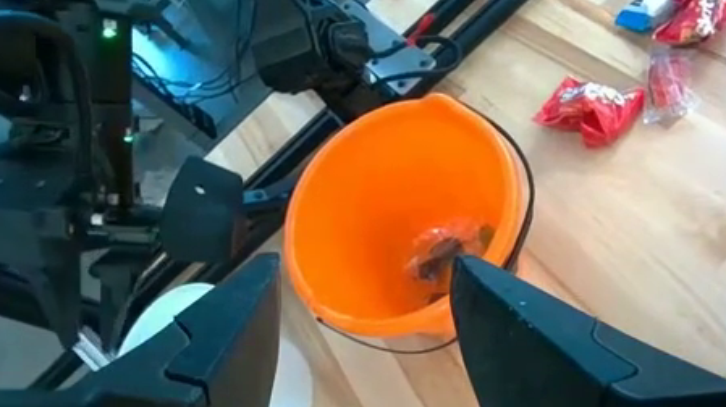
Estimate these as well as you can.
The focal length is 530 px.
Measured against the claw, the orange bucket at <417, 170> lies right.
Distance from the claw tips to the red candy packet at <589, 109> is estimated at 37.2 centimeters.
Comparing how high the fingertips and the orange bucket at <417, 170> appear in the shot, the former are lower.
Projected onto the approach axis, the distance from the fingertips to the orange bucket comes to 29.8 centimeters.
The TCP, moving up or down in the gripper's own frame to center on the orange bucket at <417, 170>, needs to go 7.3 centimeters down.
